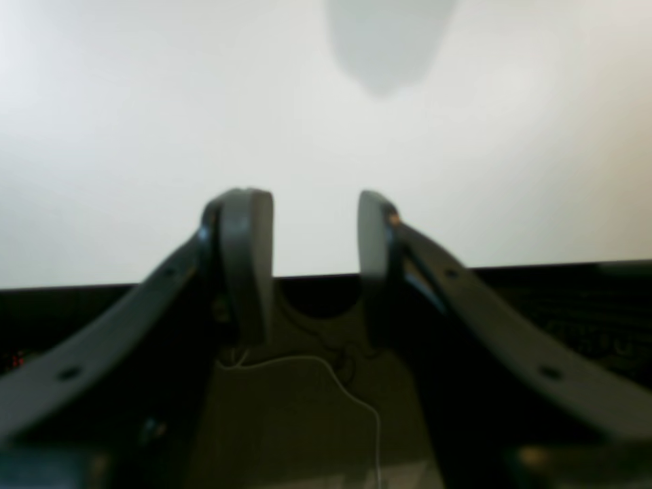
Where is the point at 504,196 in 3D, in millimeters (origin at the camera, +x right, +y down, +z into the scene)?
(106, -29, 225)

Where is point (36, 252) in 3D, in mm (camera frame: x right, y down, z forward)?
(-132, 4, 164)

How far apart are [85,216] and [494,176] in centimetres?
22.1

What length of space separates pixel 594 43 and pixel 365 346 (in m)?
0.83

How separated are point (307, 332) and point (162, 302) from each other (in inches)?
35.13

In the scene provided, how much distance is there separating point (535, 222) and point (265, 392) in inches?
31.95

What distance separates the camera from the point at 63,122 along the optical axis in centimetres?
17.0

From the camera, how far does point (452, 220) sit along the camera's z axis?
0.22m

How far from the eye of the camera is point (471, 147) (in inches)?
8.78

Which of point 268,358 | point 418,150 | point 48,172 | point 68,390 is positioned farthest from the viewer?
point 268,358

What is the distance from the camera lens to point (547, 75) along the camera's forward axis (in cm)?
24.0

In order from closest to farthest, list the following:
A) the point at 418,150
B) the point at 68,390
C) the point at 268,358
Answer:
the point at 68,390
the point at 418,150
the point at 268,358

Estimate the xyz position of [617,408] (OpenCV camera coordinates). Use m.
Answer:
(0.037, 0.021, 0.048)

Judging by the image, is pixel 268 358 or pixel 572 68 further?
pixel 268 358

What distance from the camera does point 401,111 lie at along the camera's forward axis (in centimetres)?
21.4

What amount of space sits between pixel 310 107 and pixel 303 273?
0.292ft

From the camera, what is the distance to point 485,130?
0.23 m

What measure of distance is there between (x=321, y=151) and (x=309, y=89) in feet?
0.11

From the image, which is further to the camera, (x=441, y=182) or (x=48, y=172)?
(x=441, y=182)

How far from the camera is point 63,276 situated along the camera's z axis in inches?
6.57

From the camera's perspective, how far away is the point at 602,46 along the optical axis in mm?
254

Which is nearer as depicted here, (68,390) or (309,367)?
(68,390)

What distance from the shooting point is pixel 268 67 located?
7.72 inches
